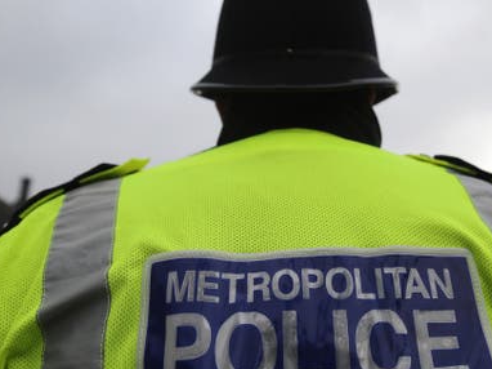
the black custodian helmet distance from viewpoint (cm) = 88.0
